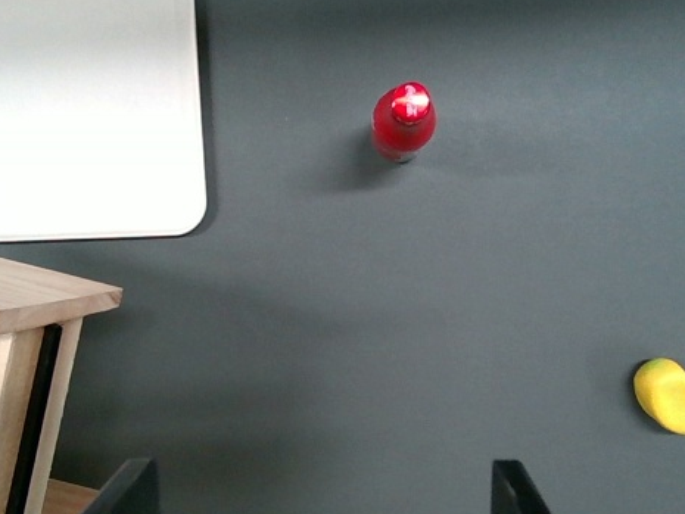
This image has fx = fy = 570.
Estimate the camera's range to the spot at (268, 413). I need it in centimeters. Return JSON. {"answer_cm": 59.9}
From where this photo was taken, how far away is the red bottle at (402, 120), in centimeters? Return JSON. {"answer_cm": 41.8}
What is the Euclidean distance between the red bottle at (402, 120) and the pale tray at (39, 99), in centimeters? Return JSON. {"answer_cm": 38.9}
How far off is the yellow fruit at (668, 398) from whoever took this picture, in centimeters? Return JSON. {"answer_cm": 54.3}
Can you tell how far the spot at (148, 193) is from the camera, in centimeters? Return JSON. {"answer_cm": 58.3}
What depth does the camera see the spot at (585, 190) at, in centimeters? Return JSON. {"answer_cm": 57.3}
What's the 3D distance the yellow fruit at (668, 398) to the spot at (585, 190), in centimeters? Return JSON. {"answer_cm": 22.1}
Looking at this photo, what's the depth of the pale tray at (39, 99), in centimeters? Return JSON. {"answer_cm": 57.9}
